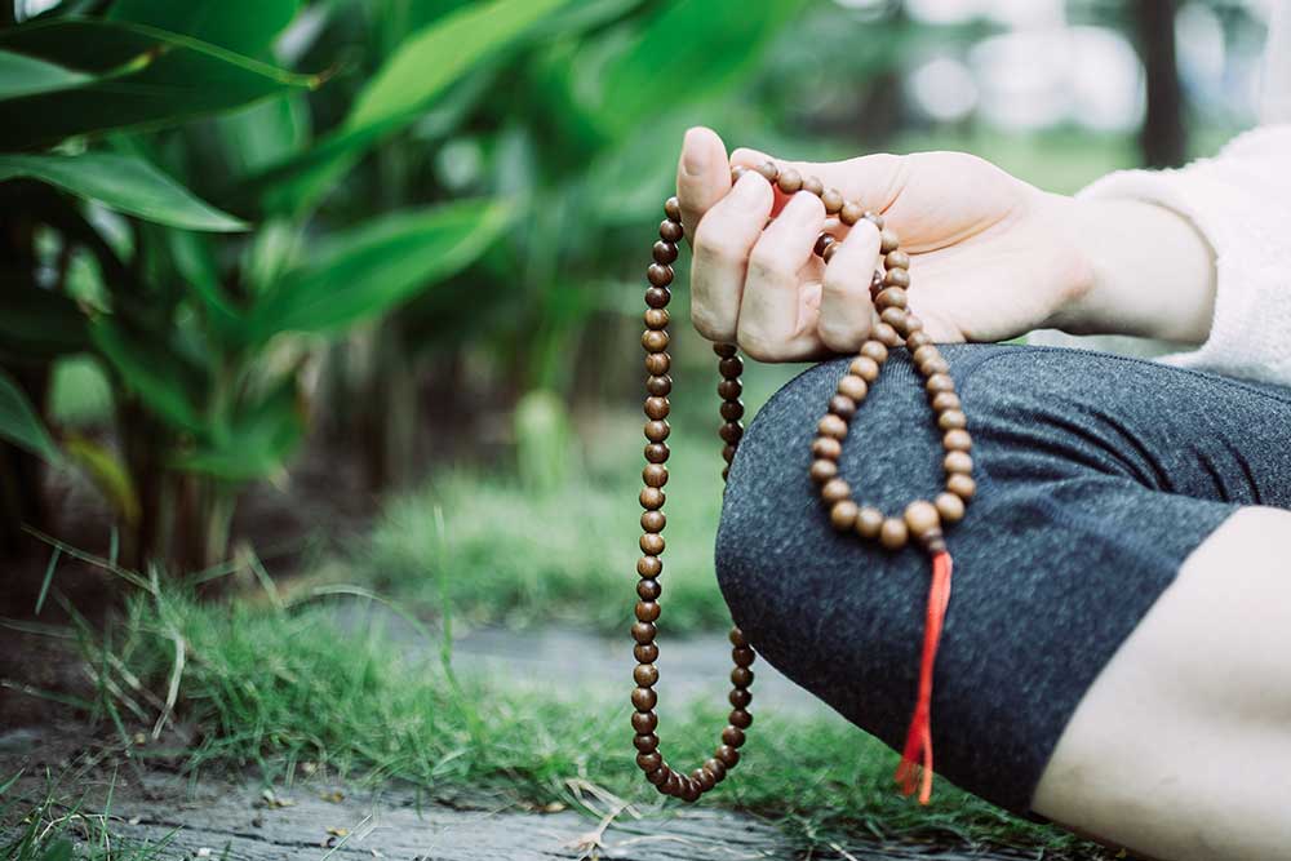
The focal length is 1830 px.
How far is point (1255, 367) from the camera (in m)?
0.749
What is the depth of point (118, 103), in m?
0.858
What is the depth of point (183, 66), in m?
0.853
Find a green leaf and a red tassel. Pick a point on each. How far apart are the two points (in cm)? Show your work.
Green leaf: at (378, 267), depth ≈ 111.2 cm
Red tassel: at (922, 708), depth ≈ 61.2 cm
Difference across the image ≈ 31.9 cm
Depth difference = 111.2 - 61.2 = 50.0 cm
Distance = √(difference across the image² + depth difference²) = √(31.9² + 50.0²) = 59.3 cm
